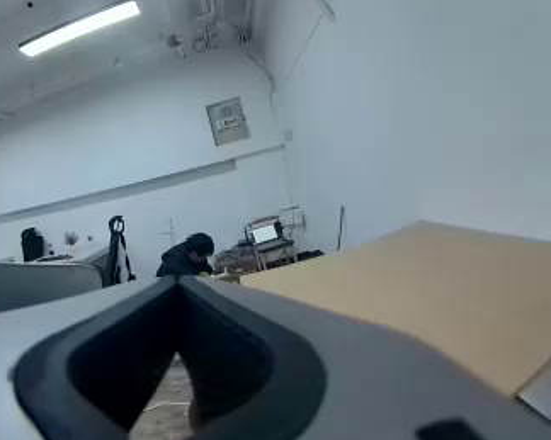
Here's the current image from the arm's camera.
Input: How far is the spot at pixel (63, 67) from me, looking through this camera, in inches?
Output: about 83.8 in
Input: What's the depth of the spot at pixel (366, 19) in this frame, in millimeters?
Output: about 1181 mm
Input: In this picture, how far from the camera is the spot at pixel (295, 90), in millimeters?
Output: about 2530 mm
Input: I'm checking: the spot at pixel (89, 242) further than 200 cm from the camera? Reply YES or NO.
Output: YES
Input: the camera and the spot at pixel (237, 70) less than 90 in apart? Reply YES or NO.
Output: NO
